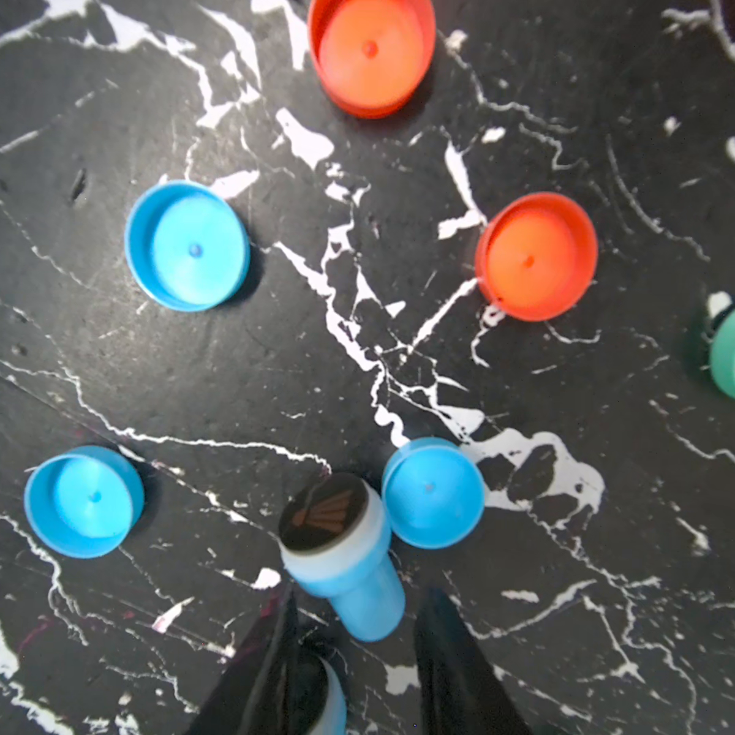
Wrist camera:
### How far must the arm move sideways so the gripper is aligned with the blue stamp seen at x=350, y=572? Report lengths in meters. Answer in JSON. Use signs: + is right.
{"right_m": -0.003}

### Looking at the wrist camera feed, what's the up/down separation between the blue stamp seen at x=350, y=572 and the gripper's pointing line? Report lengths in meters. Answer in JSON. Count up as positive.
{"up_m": 0.015}

